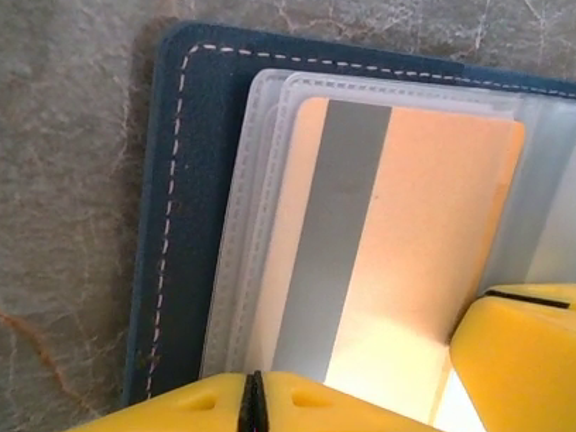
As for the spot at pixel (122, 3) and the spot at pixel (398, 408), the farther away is the spot at pixel (398, 408).
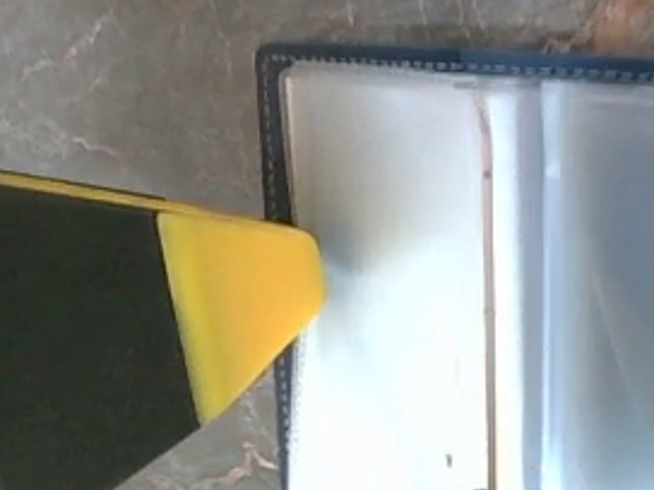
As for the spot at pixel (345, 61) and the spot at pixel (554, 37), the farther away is the spot at pixel (345, 61).
